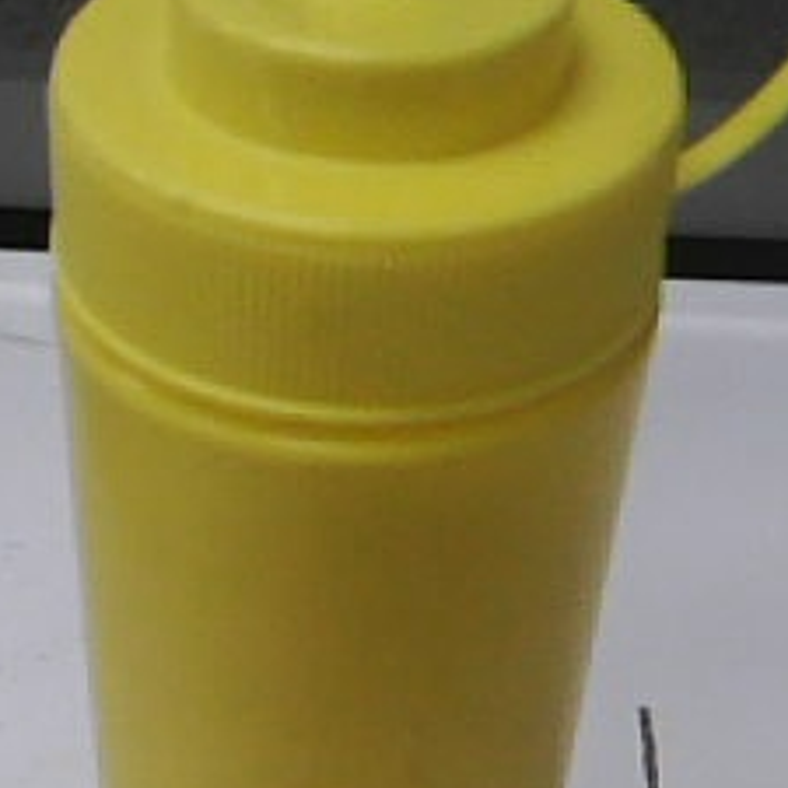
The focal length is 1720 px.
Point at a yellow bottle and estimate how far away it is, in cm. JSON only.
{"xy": [369, 141], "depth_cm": 15.0}
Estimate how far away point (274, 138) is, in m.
0.152
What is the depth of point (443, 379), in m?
0.154
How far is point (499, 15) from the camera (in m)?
0.152
